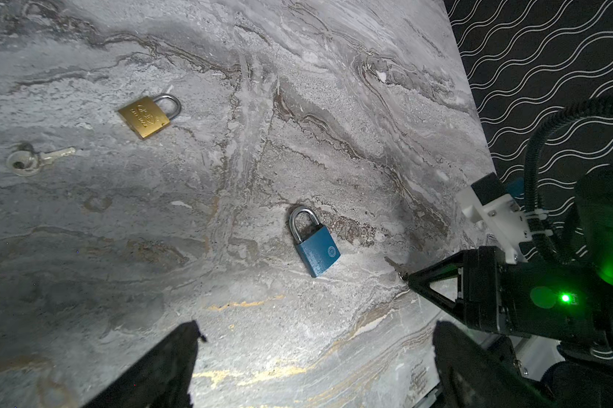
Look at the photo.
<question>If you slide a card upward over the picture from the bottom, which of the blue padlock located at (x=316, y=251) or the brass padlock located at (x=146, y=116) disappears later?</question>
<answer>the brass padlock</answer>
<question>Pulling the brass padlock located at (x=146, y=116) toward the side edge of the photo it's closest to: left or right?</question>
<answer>left</answer>
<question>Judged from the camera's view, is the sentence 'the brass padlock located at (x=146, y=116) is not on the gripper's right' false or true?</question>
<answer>true</answer>
